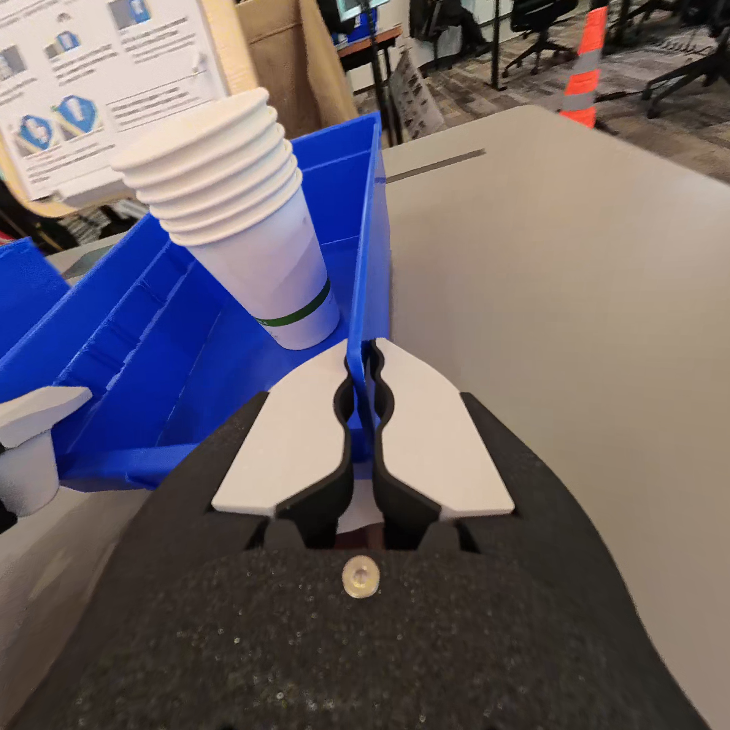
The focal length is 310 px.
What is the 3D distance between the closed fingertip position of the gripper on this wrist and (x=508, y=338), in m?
0.135

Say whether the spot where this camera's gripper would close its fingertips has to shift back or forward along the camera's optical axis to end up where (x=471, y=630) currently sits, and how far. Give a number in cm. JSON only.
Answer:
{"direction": "back", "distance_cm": 10.0}

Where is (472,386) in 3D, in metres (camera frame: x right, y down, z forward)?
(0.073, 0.014, 0.208)

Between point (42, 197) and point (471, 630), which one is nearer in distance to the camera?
point (471, 630)

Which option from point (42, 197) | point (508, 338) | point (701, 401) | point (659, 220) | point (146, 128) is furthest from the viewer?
point (42, 197)

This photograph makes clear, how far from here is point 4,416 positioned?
15.0 cm

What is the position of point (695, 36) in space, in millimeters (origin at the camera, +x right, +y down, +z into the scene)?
(2750, -2731, 2547)

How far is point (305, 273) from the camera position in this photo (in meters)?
0.207

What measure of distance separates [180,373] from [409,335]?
203 millimetres

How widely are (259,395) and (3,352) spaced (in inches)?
18.97

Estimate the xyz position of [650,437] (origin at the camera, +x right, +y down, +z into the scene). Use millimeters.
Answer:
(150, 38, 161)

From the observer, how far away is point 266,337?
0.918 ft

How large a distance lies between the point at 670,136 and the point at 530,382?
8.630 ft

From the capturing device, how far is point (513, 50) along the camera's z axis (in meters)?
4.220

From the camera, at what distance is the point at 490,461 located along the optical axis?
7.3 centimetres

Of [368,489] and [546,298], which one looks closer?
[368,489]

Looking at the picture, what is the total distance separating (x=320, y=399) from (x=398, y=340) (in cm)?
17.1

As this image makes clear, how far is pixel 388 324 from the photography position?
21.9 cm

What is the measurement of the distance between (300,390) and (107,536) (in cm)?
21.8

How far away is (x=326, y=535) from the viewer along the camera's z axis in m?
0.162

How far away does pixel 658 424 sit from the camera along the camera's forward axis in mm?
164

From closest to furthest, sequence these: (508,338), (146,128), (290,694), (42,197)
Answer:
(290,694) → (508,338) → (146,128) → (42,197)

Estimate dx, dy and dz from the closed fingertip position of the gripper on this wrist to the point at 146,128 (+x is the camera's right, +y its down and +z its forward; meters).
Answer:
(-0.250, -0.262, 0.209)

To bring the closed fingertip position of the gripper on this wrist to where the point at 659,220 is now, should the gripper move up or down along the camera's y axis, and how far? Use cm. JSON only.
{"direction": "up", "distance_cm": 11.6}

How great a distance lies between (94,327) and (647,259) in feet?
1.368

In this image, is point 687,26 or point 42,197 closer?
point 42,197

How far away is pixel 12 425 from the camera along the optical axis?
0.494 ft
